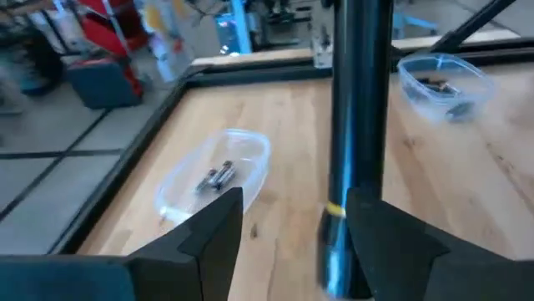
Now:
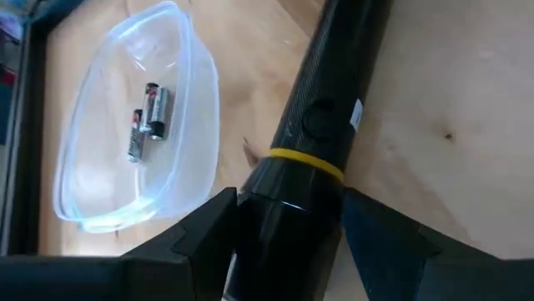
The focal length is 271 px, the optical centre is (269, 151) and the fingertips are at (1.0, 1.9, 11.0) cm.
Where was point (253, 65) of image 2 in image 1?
[285, 189]
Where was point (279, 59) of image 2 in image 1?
[298, 195]
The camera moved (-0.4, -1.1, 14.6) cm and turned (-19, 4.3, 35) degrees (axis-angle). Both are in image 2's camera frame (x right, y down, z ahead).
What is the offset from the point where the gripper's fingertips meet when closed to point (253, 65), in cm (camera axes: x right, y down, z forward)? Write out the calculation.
Match in image 1: (285, 189)
Lens distortion: small
Without the rotation = (285, 189) rotated by (19, -4.3, -35) degrees = (258, 94)
Parallax in y = 94 - 65 = 29 px
Pixels from centre = 94 - 151 = -57 px
Depth = (focal length × move down - pixels from centre × move ahead) / parallax = (271 × (-1.1) - (-57) × 14.6) / 29 = (-298.1 - (-832.2)) / 29 = 534.1 / 29 = 18.4 cm
Right of the camera = (x - centre x) × depth / focal length = (253 - 269) × 18.4 / 271 = -1.1 cm
Down from the camera = (y - centre y) × depth / focal length = (65 - 151) × 18.4 / 271 = -5.8 cm
Offset = (right, down, depth) - fingertips = (-1.1, -5.8, 18.4) - (1.0, 1.9, 11.0) = (-2.1, -7.7, 7.4) cm
Would the fingertips close on that exact spot? no
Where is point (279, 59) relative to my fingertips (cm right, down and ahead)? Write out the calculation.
Match in image 1: (298, 195)
Lens distortion: small
Without the rotation = (298, 195) rotated by (19, -4.3, -35) degrees = (272, 91)
Parallax in y = 91 - 59 = 32 px
Pixels from centre = 91 - 151 = -60 px
Depth = (focal length × move down - pixels from centre × move ahead) / parallax = (271 × (-1.1) - (-60) × 14.6) / 32 = (-298.1 - (-876)) / 32 = 577.9 / 32 = 18.1 cm
Right of the camera = (x - centre x) × depth / focal length = (279 - 269) × 18.1 / 271 = 0.7 cm
Down from the camera = (y - centre y) × depth / focal length = (59 - 151) × 18.1 / 271 = -6.1 cm
Offset = (right, down, depth) - fingertips = (0.7, -6.1, 18.1) - (1.0, 1.9, 11.0) = (-0.3, -8.0, 7.1) cm
Would the fingertips close on that exact spot? no
